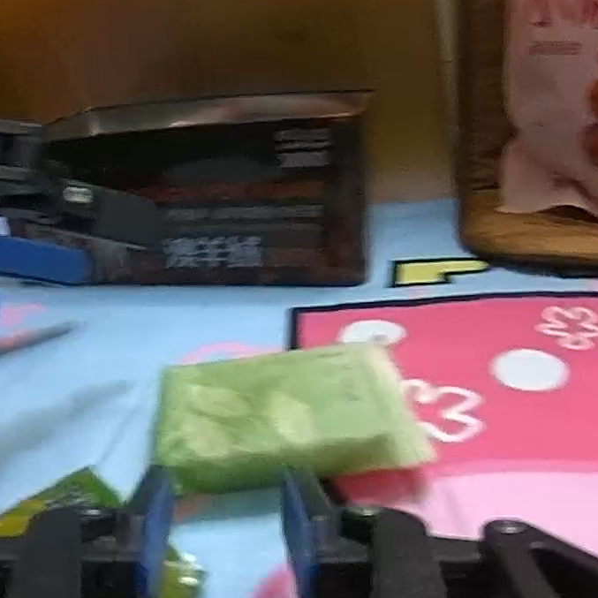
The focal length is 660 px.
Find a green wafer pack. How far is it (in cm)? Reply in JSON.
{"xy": [320, 410], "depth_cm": 19.7}
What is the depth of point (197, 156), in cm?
31.3
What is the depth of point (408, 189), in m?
0.454
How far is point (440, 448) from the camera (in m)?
0.204
